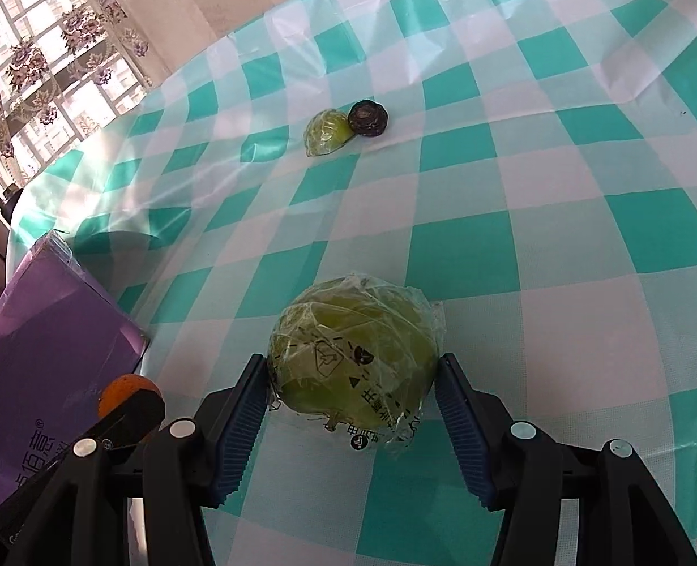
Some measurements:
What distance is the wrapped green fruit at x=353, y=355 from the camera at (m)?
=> Its depth is about 0.097 meters.
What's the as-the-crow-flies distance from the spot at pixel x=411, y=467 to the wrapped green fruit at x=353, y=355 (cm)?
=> 5.5 centimeters
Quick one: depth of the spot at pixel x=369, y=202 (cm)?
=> Close to 23.6 centimeters.
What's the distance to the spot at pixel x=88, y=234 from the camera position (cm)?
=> The depth is 35.5 centimeters.
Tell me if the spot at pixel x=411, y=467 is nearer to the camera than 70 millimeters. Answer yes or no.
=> No.
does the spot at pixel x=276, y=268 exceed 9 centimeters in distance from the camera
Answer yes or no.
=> Yes.
